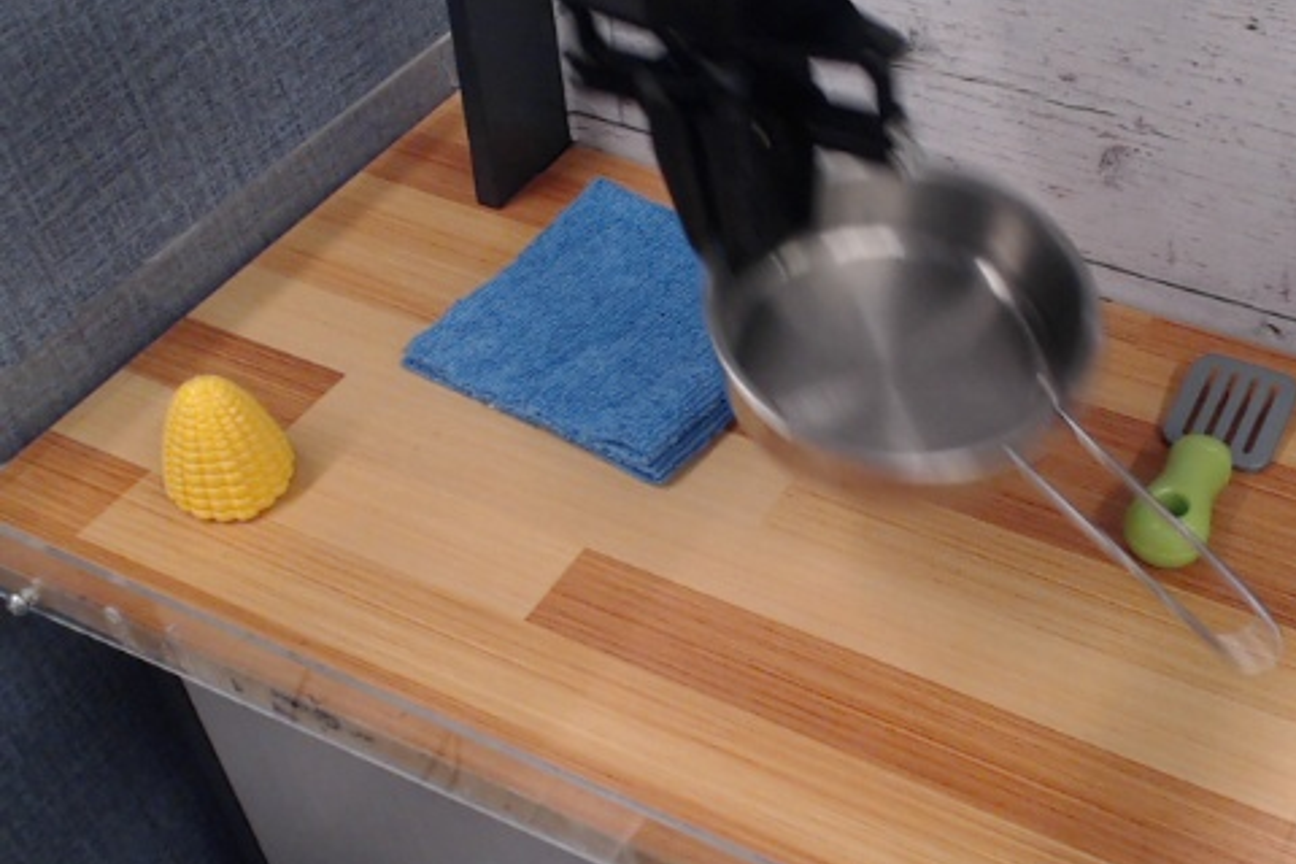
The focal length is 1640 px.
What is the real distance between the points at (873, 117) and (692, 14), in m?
0.048
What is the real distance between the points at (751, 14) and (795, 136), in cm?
2.9
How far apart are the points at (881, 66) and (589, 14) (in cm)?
9.3
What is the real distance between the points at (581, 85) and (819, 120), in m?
0.078
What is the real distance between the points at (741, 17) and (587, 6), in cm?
4.8
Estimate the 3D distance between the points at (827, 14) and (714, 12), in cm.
2.6
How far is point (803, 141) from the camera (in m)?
0.385
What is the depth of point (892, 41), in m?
0.362
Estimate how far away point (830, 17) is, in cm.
37.5
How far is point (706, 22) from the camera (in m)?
0.373
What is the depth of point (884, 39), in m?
0.363
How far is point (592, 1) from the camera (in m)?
0.396
